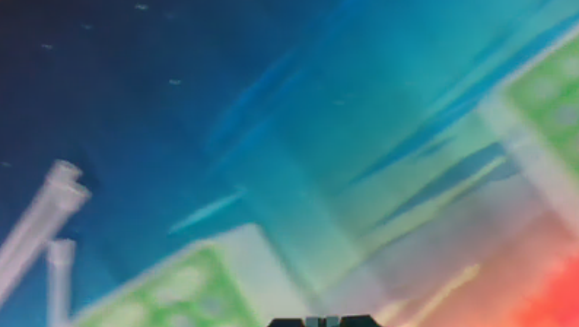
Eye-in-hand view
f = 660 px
- distance from camera to the surface at (260, 193)? A rough figure will do.
- It's 47 centimetres away.
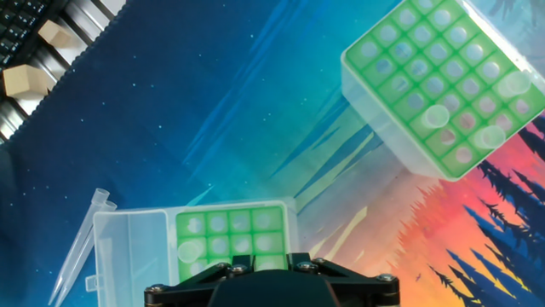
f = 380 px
- distance from camera to the surface at (242, 117)? A rough figure will do.
- It's 43 centimetres away.
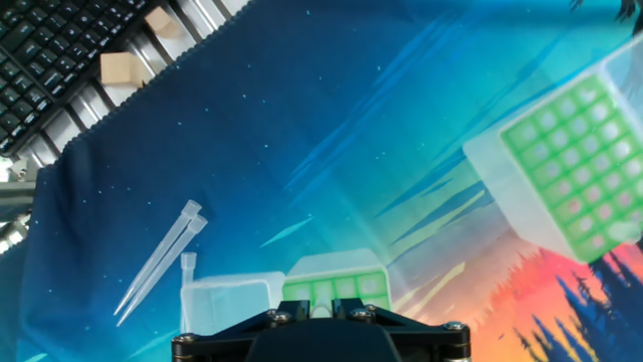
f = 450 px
- distance from camera to the surface at (81, 327)? A rough figure will do.
- It's 50 centimetres away.
